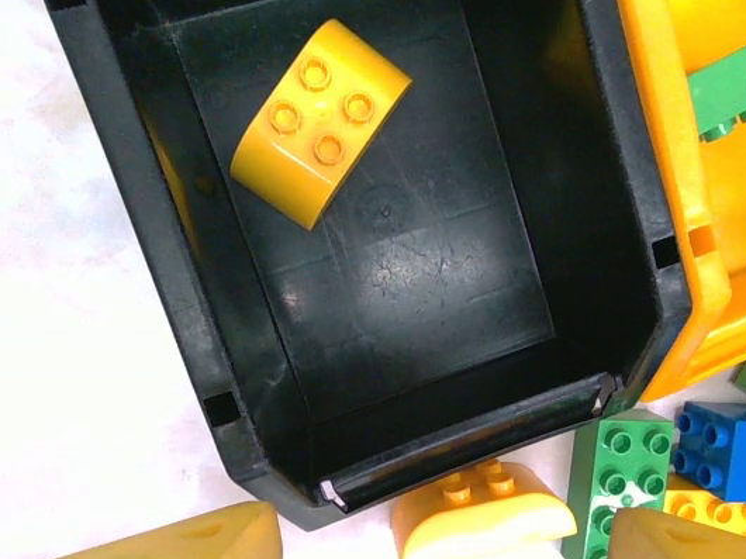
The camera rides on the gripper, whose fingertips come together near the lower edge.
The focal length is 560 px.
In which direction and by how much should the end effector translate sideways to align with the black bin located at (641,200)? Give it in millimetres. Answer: 48 to the right
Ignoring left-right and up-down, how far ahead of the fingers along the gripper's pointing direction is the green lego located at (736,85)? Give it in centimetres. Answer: 13.4
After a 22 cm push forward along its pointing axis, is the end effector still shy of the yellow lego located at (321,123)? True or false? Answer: False
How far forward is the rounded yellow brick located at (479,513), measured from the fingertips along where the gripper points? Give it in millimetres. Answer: 73
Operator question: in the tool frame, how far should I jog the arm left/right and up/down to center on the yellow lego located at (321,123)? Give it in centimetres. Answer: 3.9 to the left, 5.5 up
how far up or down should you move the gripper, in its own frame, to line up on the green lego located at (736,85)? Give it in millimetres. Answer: 65 up
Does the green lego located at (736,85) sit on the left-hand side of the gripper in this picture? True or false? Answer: False
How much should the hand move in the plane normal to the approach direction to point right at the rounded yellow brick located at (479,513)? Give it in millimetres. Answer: 12 to the right, 66 down
